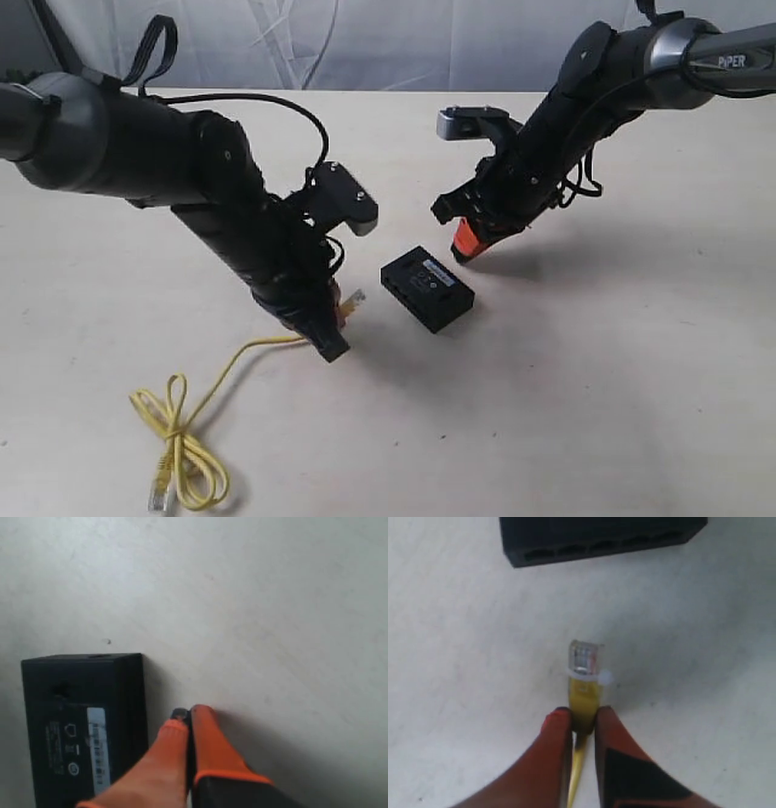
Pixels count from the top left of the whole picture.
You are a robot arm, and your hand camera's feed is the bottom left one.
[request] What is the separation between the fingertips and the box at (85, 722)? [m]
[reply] 0.044
